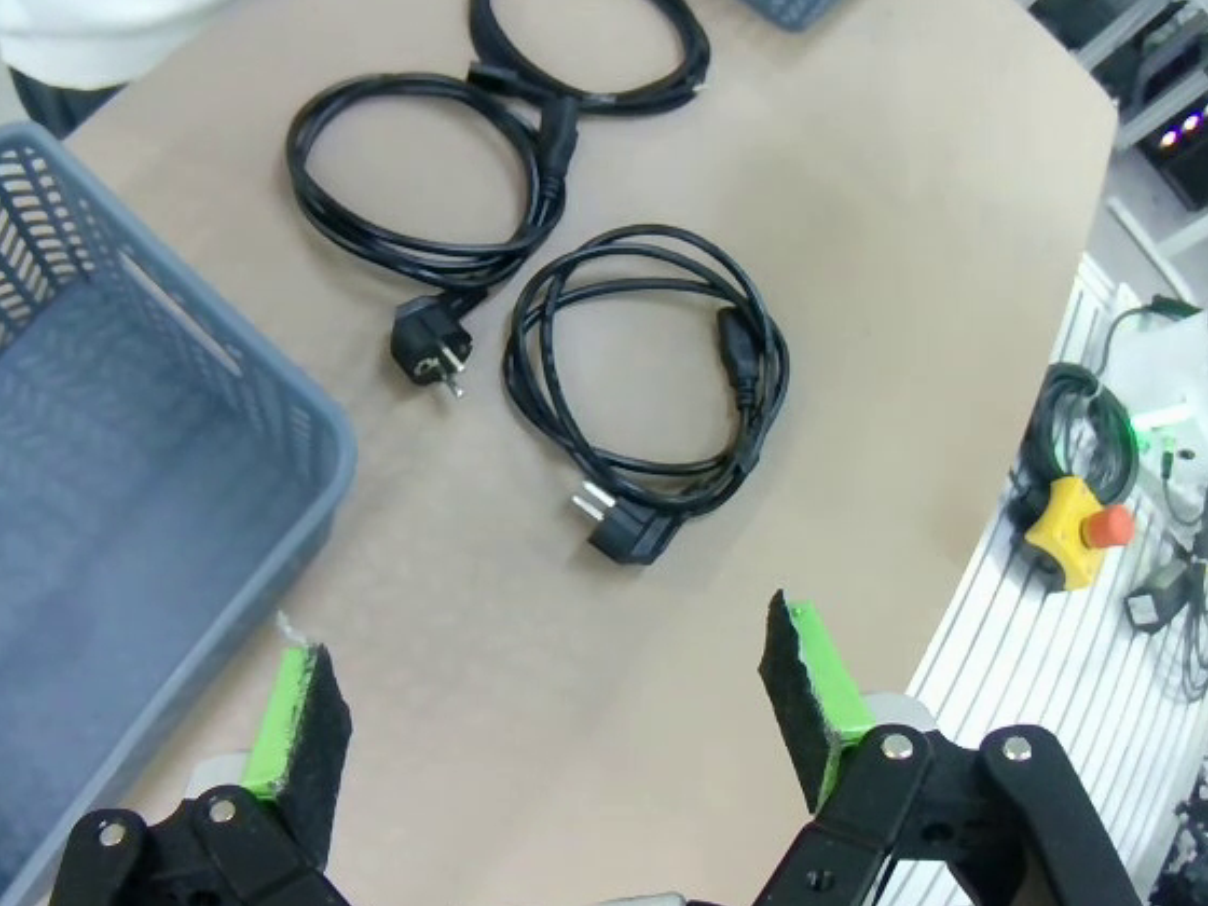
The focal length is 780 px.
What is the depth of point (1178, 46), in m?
1.460
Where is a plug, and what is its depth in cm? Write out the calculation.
Position in the image: (630, 533)
Endpoints: (582, 513), (666, 547)
Span in pixels = √((666 - 582)² + (547 - 513)²) = 91 px
Actual span ≈ 4.6 cm
Depth = focal length · actual span / span in pixels = 780 · 4.6 / 91 = 39.4 cm
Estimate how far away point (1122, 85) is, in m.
1.705
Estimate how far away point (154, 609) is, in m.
0.335
